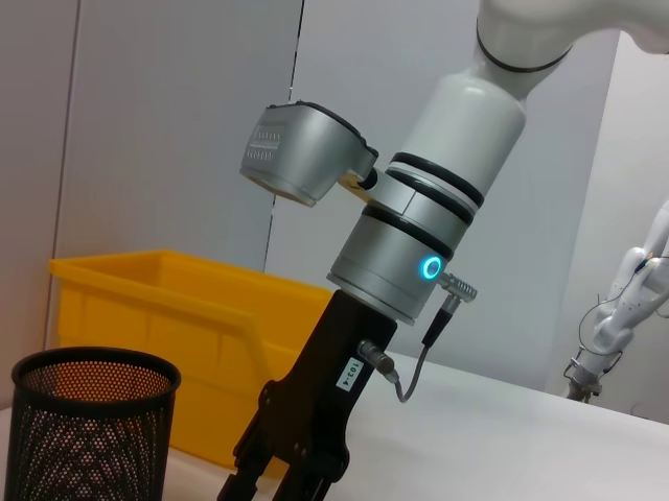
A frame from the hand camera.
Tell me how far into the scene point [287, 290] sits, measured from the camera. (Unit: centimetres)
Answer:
56.6 centimetres
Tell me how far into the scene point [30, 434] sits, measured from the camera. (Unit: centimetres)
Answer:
30.4 centimetres
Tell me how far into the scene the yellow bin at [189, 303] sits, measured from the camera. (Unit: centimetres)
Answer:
45.3 centimetres
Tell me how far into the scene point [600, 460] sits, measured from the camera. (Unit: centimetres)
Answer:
59.2 centimetres
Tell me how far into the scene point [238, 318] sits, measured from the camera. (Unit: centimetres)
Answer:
43.6 centimetres
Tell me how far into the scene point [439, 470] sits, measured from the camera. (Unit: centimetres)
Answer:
52.1 centimetres
